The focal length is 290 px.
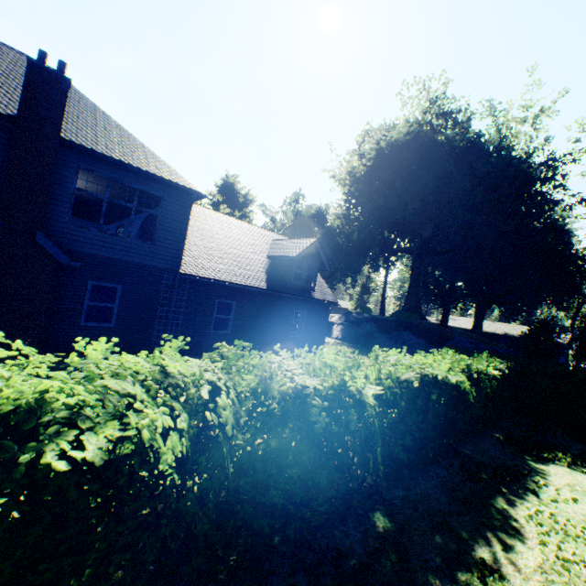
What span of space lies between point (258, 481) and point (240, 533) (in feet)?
3.19

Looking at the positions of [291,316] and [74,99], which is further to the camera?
[291,316]

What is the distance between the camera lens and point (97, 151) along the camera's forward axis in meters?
9.96

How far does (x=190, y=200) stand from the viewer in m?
12.5

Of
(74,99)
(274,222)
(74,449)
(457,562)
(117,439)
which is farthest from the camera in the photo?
(274,222)

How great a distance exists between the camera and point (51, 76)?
8.76 meters

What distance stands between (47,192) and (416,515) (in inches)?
490

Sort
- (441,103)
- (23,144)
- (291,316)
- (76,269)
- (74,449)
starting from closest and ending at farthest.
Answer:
(74,449) → (23,144) → (76,269) → (291,316) → (441,103)

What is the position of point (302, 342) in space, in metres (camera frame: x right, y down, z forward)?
(0.58, 3.04, 17.83)

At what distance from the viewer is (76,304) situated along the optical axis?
1020cm

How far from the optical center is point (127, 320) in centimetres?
1132

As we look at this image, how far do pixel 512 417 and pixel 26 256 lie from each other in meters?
18.5

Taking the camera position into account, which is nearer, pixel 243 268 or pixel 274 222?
pixel 243 268

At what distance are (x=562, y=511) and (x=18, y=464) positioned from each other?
29.2 feet

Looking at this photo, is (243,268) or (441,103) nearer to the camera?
(243,268)

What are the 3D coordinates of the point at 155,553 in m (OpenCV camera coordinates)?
(-1.62, 3.06, 3.45)

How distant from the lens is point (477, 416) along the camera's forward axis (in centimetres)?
968

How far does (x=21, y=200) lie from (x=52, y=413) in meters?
9.56

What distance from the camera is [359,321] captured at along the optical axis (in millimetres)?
31062

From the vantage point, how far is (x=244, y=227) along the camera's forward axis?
1934 cm

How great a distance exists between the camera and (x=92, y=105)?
12539mm

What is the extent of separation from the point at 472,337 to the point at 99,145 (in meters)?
30.2

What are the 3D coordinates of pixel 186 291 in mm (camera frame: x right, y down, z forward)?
(-4625, -60, 12703)
